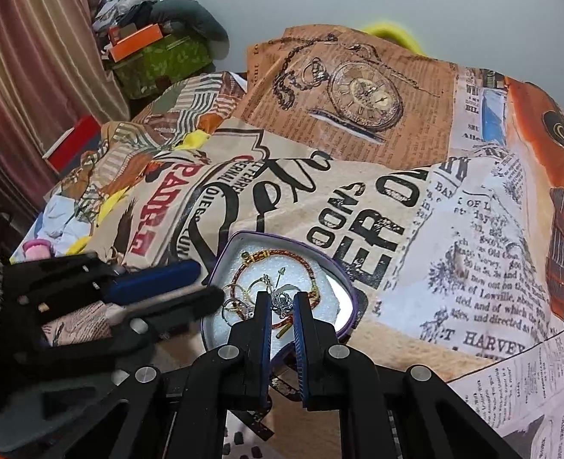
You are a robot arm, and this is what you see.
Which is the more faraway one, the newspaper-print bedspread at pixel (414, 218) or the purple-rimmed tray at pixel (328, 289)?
the newspaper-print bedspread
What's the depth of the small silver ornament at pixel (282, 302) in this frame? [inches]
6.5 in
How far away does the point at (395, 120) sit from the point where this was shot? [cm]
36.9 cm
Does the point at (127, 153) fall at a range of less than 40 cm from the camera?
no
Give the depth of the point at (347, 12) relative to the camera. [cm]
86.6 cm
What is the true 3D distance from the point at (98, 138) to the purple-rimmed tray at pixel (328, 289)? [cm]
116.2 cm
